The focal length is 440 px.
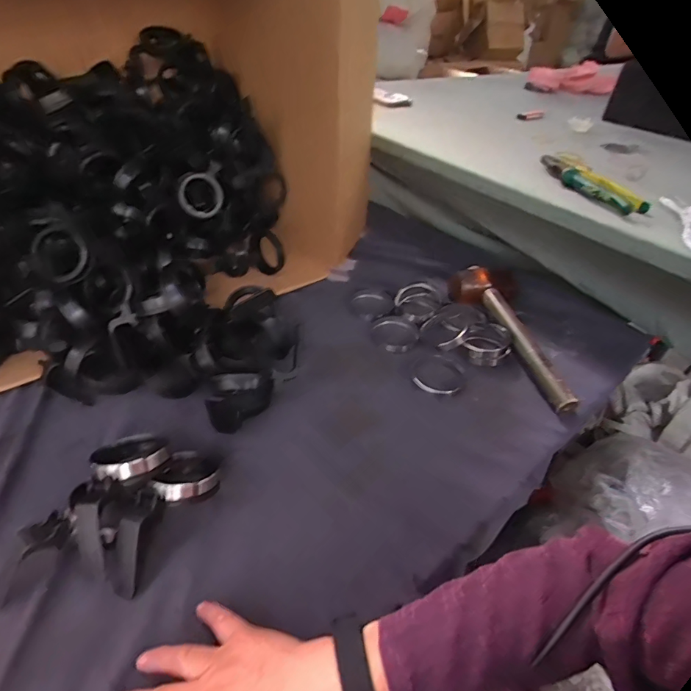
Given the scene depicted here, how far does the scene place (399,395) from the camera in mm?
551

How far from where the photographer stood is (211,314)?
0.574 meters

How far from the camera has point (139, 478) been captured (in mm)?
412

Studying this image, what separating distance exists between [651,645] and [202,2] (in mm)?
906

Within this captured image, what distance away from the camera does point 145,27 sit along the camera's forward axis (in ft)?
2.297

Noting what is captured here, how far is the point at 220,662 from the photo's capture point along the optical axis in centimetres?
31.6

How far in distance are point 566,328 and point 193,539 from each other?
0.597 metres

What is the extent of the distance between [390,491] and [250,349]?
259 mm

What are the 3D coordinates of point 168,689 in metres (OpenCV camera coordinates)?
(-0.125, 0.243, 0.312)

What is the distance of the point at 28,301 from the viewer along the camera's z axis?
1.804ft

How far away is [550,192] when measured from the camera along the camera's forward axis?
0.681m

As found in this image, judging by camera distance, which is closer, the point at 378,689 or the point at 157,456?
the point at 378,689

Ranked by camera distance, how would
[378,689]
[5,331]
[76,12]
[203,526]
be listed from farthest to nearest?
[76,12] > [5,331] > [203,526] > [378,689]

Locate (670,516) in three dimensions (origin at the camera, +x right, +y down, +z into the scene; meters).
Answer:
(0.415, 0.218, 0.562)

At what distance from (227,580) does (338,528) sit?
4.29 inches

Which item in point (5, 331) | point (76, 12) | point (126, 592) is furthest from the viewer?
point (76, 12)

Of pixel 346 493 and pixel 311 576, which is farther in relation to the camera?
pixel 346 493

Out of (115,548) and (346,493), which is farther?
(346,493)

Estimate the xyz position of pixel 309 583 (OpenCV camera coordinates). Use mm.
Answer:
(-32, 210, 390)

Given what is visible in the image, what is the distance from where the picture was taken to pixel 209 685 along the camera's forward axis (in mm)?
303

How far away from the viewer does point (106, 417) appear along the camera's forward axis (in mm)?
506

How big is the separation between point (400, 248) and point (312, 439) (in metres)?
0.466

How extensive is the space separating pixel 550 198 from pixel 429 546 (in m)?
0.553
